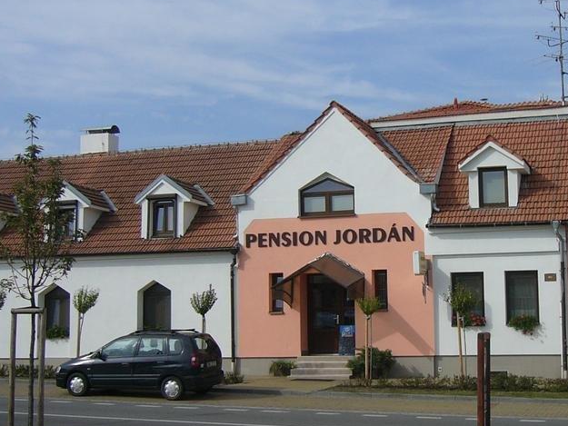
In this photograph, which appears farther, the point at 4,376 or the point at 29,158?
the point at 4,376

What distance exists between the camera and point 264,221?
97.8 ft

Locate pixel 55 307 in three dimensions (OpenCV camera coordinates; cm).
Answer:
(-769, 319, 3279)

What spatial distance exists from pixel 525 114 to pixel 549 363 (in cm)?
888

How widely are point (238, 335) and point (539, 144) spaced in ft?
36.2

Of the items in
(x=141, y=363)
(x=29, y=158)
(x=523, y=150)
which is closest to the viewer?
(x=29, y=158)

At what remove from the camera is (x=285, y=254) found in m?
29.3

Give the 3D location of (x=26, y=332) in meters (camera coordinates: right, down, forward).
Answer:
(-8.69, 4.06, 32.96)

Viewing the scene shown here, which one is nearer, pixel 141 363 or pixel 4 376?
pixel 141 363

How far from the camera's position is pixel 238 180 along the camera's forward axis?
32.9 m

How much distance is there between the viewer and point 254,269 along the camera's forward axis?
97.5 feet

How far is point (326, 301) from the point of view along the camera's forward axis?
29413 mm

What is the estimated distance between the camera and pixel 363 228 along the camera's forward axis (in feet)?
93.5

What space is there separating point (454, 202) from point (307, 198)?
15.2 feet

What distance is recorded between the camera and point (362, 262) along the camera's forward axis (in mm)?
28360

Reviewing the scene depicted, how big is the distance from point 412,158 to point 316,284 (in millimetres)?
4950

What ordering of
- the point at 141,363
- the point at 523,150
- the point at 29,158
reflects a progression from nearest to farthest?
the point at 29,158 → the point at 141,363 → the point at 523,150

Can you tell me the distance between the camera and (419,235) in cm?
2772

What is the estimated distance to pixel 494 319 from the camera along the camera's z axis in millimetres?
26763

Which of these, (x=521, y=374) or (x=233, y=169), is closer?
(x=521, y=374)

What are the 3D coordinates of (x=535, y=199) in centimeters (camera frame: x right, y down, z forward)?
(730, -39, 2719)

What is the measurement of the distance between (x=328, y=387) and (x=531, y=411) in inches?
262

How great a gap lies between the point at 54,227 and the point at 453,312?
1571 cm
